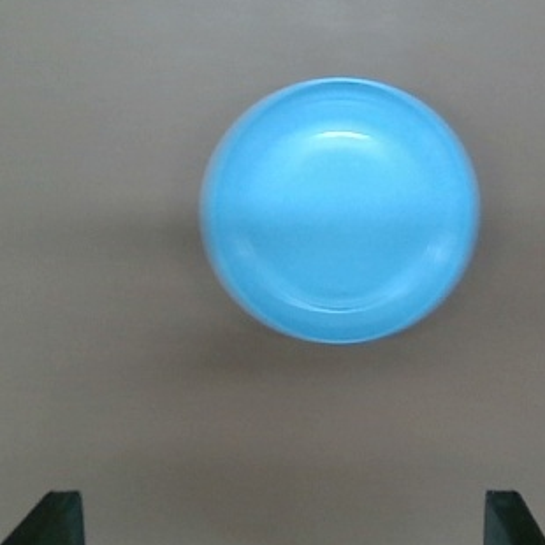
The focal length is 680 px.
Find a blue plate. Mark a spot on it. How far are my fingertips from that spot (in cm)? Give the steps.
Where the fingertips would meet: pixel (286, 506), depth ≈ 16.4 cm
Blue plate: pixel (341, 197), depth ≈ 51.4 cm
Forward = object depth - fingertip depth = 51.4 - 16.4 = 35.0 cm
Right of the fingertips ≈ 2.0 cm
Down from the fingertips ≈ -10.0 cm
Total distance = sqrt(forward^2 + right^2 + down^2) = sqrt(35.0^2 + 2.0^2 + (-10.0)^2) = 36.5 cm
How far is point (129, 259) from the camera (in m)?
0.524
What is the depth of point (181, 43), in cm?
49.2
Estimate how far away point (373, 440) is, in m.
0.565
